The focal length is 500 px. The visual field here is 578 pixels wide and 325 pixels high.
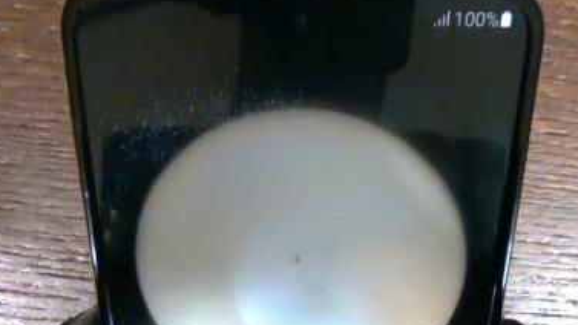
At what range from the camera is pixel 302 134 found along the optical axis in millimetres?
71

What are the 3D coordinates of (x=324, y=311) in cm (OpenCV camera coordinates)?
(0.5, 2.3, 7.5)

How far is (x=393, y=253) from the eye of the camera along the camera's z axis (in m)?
0.073

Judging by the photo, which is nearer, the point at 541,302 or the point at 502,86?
the point at 502,86

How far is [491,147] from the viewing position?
0.073 meters

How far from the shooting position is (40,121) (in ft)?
0.285

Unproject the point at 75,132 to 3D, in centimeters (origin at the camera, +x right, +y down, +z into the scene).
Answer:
(-3.2, -0.4, 7.6)

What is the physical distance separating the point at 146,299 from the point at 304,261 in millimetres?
27

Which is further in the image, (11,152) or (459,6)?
(11,152)

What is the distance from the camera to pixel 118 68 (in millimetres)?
72

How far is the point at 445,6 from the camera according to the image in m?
0.068

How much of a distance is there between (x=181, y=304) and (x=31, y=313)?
0.132ft

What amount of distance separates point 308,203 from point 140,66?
0.031 metres

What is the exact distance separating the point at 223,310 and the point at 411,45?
0.158 feet

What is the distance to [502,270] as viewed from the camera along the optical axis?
8.0 centimetres

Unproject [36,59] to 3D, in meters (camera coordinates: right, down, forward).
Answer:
(-0.042, -0.017, 0.084)

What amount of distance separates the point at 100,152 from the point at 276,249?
3.0 centimetres

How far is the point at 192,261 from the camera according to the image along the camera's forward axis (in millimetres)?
76

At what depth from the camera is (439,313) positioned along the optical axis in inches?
3.02
